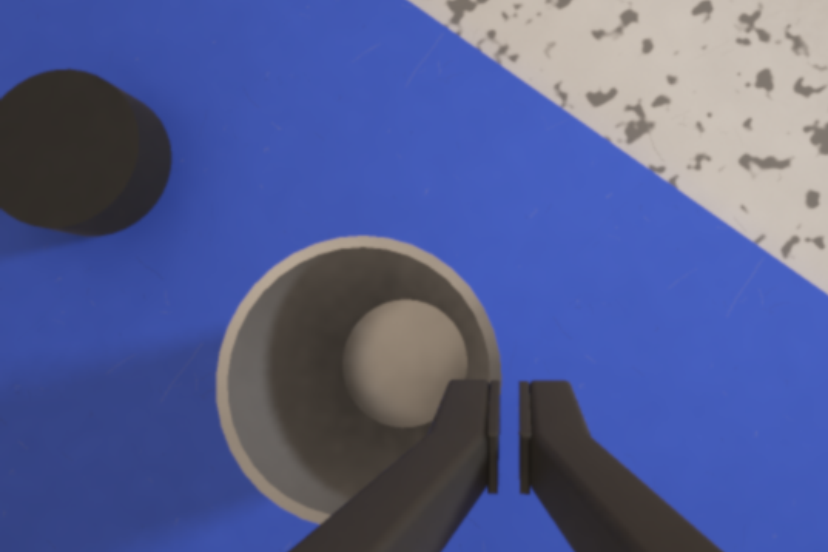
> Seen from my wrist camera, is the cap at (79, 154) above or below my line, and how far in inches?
1.0 in up
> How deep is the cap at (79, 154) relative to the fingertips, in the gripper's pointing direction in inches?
5.7 in
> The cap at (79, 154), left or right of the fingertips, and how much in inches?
6.2 in left
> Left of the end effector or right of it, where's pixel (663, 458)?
right
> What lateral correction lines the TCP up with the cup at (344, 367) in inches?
2.4 in left
